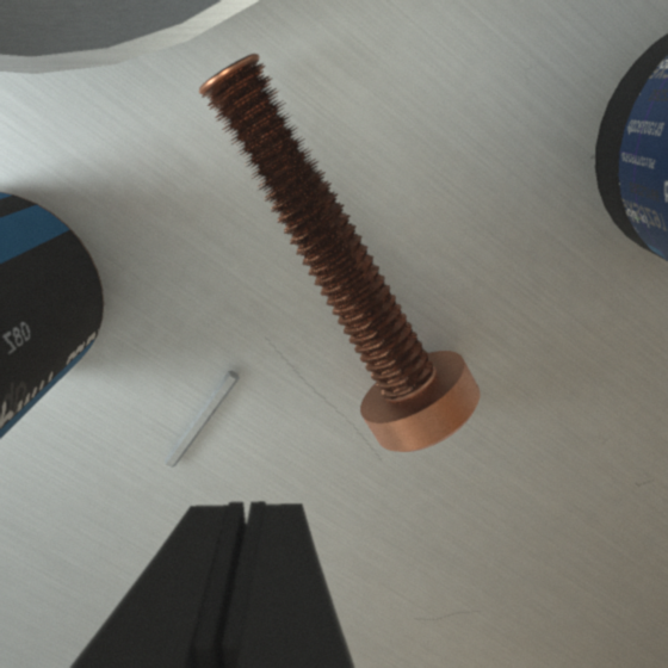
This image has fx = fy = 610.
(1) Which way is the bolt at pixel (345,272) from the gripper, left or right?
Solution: right
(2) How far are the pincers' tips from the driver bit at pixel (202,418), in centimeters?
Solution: approximately 8.5 centimeters
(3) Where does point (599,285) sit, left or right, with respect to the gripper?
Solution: right
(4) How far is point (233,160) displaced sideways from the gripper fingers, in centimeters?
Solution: 1.3 centimeters to the left
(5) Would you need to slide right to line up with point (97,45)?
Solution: nope
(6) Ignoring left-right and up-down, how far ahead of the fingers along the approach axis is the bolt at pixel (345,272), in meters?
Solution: approximately 0.060 meters
